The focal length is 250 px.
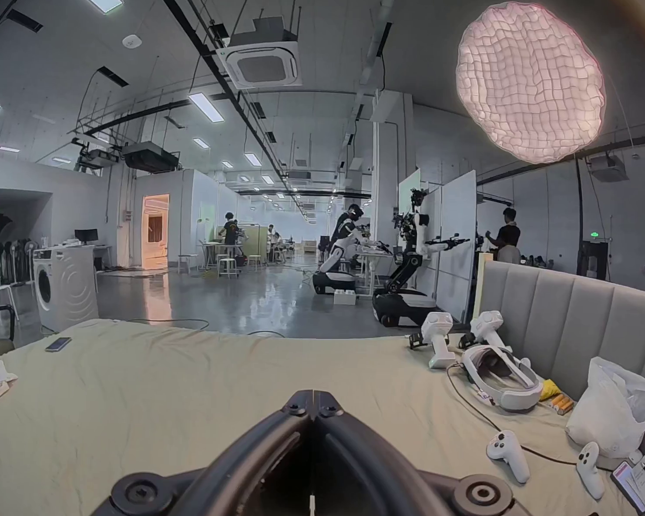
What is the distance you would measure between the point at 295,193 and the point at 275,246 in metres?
1.646

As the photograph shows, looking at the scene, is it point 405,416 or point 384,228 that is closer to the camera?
point 405,416

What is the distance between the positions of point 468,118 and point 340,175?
167.41 inches

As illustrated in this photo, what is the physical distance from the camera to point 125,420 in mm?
340

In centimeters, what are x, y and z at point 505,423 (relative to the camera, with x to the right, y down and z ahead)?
(44.6, 37.9, 39.0)

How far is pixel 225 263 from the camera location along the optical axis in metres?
6.285

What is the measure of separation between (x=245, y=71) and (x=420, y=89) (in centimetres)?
435.2

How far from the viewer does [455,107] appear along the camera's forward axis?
527.3 cm

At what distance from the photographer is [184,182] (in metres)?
6.256

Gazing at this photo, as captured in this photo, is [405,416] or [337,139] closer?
[405,416]

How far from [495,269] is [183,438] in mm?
1202

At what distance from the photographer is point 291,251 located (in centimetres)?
677.9

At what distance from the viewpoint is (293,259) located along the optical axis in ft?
21.842

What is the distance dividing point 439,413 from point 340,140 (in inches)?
304.22

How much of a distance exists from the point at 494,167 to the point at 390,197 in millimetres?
4200

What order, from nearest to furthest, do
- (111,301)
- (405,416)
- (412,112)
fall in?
(405,416)
(111,301)
(412,112)

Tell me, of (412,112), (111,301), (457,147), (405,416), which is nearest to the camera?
(405,416)

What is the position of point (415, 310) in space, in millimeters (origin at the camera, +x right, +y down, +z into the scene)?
(990, 537, 2453)

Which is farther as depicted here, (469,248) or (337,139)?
(337,139)

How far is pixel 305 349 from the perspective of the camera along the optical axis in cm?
85.7

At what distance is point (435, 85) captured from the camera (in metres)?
4.553

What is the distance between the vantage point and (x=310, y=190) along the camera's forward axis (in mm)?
7201

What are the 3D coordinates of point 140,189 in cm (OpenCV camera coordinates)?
(-552.5, -224.8, 609.6)
